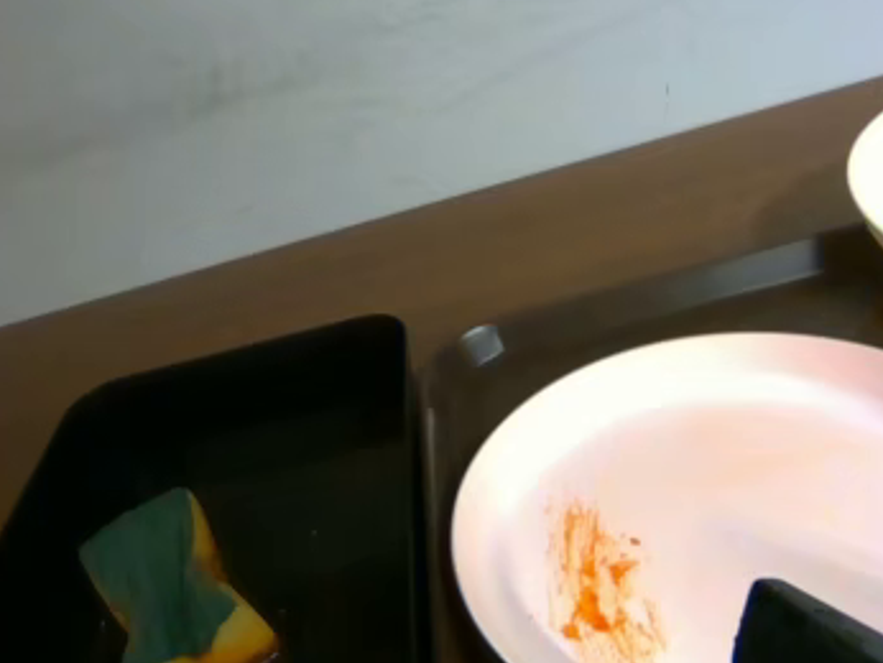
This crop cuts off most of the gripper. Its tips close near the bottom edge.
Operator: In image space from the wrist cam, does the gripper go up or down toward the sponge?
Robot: down
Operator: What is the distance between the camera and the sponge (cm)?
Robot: 29.6 centimetres
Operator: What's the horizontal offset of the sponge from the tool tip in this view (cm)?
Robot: left by 4.9 centimetres
